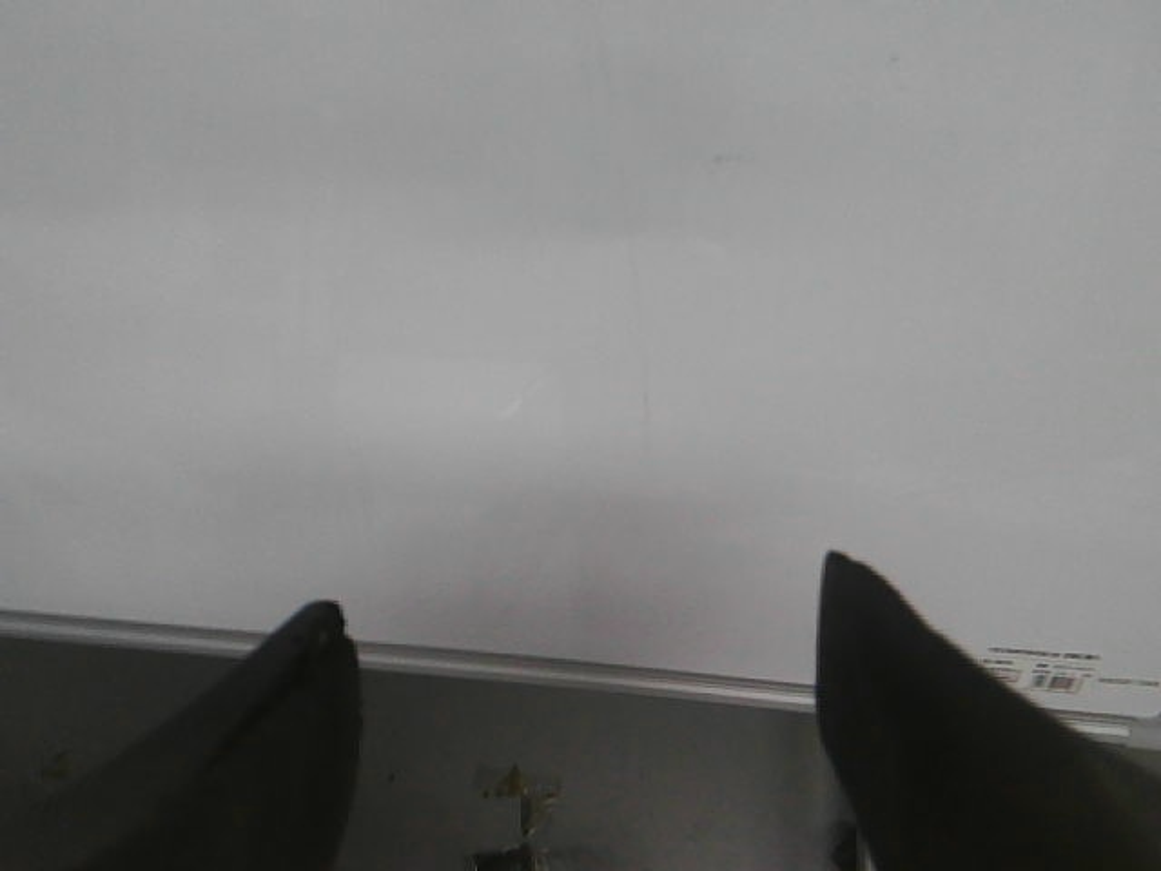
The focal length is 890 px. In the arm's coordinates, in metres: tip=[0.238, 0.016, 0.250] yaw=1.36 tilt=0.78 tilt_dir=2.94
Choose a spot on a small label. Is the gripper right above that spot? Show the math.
Small label: pixel (1053, 674)
Spot straight below the gripper: (609, 796)
Offset right in the image ≈ 0.194 m
Offset up in the image ≈ 0.035 m
Image right, in the arm's axes = (cos(yaw), sin(yaw)) = (cos(1.36), sin(1.36)) = (0.209, 0.978)
Image up, in the arm's axes = (-sin(yaw), cos(yaw)) = (-0.978, 0.209)
Move = offset right × image right + offset up × image up = 0.194 × (0.209, 0.978) + 0.035 × (-0.978, 0.209) = (0.006, 0.197) m
New position = tip + move = (0.238, 0.016) + (0.006, 0.197) = (0.244, 0.213) m
Length of the move = √(0.006² + 0.197²) = 0.197 m
Lined up (within 0.02 m)? 0.197 ≥ 0.02, so no
